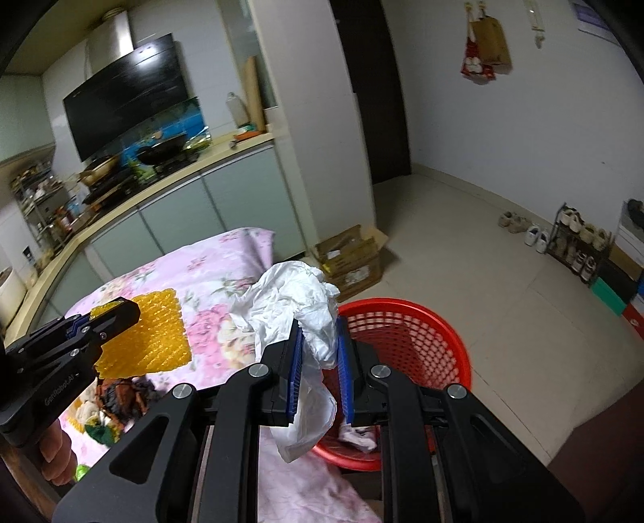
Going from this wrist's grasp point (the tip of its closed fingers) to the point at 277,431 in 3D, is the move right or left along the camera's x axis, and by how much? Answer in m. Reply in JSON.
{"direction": "left", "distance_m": 0.022}

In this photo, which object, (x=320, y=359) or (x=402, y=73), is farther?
(x=402, y=73)

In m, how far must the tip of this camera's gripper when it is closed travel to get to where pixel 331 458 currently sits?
0.146

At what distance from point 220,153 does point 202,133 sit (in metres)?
0.566

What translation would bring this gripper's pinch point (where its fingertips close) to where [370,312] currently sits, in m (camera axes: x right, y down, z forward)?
(0.065, 0.026, 0.184)

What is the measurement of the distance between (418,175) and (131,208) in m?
2.295

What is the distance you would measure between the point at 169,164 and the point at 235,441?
1496 mm

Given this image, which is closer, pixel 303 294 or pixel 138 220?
pixel 303 294

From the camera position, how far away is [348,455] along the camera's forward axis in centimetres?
19.6

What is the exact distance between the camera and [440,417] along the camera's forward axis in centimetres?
6.1

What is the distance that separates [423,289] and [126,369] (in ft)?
3.919

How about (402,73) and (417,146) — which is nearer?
(402,73)

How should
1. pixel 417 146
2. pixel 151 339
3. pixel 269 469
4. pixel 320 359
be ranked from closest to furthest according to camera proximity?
pixel 320 359 < pixel 151 339 < pixel 269 469 < pixel 417 146

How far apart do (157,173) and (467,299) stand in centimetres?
178.4

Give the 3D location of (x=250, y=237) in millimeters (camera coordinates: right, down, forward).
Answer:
(-146, -56, 510)

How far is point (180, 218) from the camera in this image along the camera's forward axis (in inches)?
42.18

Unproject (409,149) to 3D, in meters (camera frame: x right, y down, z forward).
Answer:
(0.874, -1.111, 2.112)

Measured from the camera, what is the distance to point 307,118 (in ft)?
2.736

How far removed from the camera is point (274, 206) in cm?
126.4

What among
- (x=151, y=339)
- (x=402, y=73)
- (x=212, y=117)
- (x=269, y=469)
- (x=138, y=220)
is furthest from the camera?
(x=402, y=73)

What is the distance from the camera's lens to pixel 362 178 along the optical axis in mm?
1072

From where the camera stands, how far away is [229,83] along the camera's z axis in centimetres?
121.7

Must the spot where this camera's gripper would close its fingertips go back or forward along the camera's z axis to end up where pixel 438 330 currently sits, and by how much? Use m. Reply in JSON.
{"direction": "forward", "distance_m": 0.133}

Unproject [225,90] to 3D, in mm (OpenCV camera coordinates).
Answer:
(-614, -1132, 1237)

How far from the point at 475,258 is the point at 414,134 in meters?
1.396

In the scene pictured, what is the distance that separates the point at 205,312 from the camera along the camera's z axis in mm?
334

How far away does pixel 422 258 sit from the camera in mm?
1288
